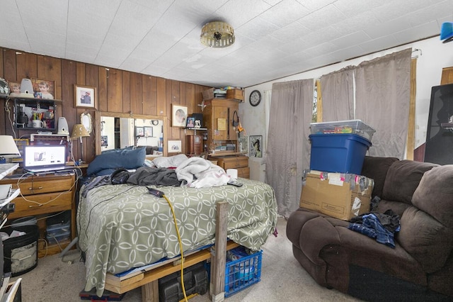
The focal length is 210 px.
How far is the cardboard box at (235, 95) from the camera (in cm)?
406.2
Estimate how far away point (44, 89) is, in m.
2.758
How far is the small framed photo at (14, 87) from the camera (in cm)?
260.2
